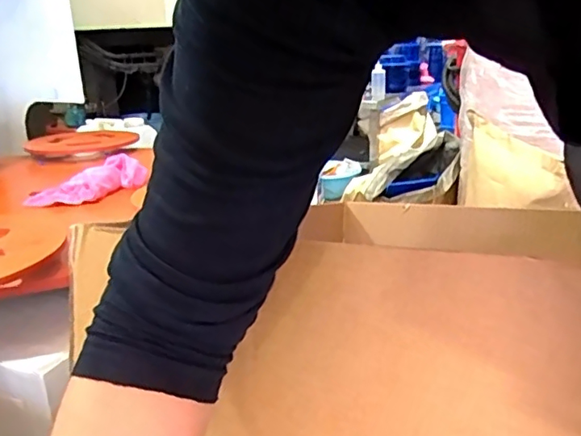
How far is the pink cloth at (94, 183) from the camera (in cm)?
99.9
